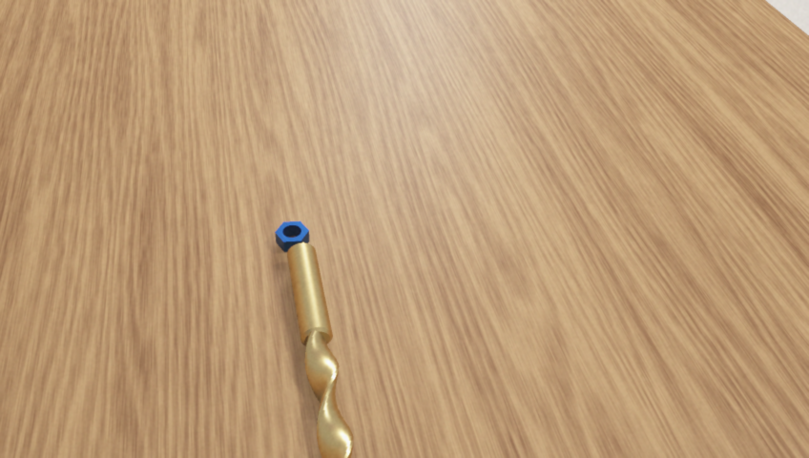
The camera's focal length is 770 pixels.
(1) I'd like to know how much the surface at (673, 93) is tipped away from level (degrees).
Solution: 0 degrees
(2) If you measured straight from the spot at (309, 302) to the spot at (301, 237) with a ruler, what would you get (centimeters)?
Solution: 4.4 centimeters
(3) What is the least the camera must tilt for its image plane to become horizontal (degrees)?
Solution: 48 degrees
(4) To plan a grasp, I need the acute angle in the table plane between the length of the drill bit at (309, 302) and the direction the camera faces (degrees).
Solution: 15 degrees
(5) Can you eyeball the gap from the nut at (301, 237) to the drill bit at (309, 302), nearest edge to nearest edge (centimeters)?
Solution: 0.6 centimeters
